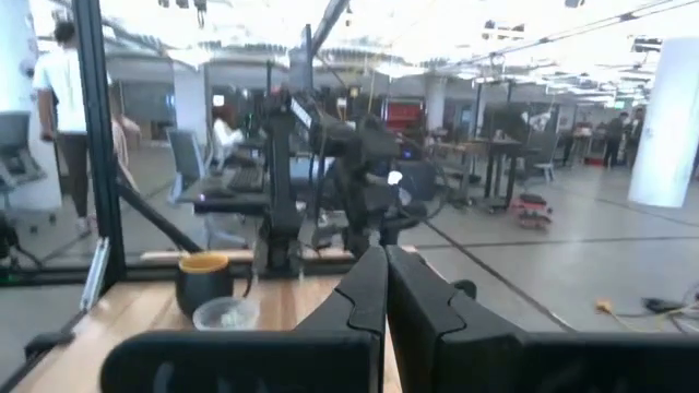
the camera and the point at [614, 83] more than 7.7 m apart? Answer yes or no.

no

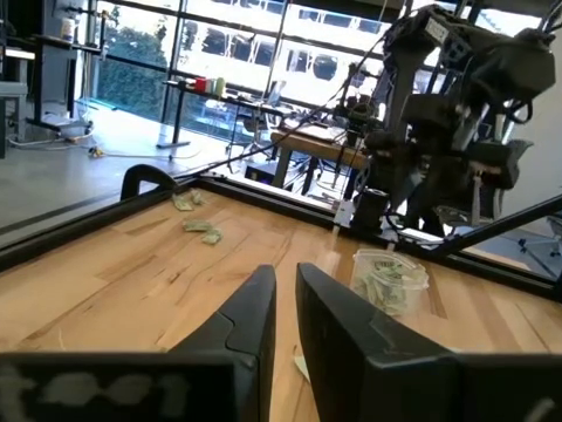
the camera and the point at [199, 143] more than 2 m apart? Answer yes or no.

yes

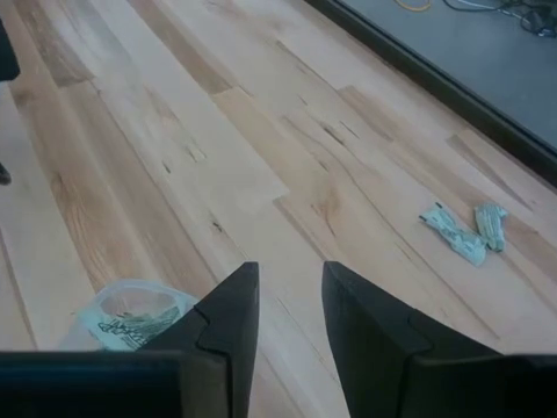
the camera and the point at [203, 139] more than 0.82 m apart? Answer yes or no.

no

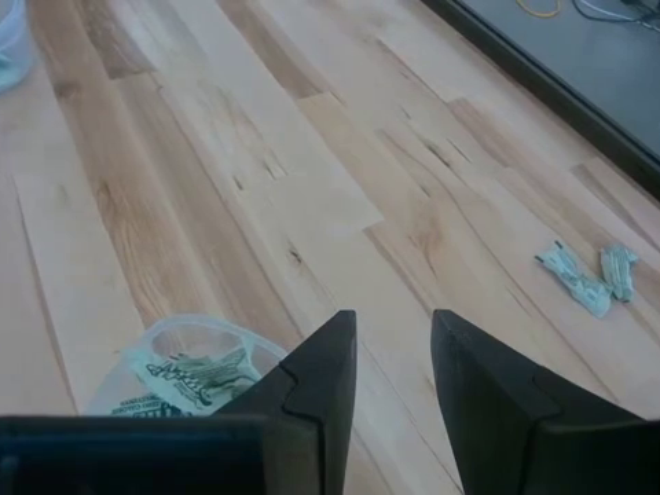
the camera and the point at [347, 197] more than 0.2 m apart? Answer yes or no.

yes

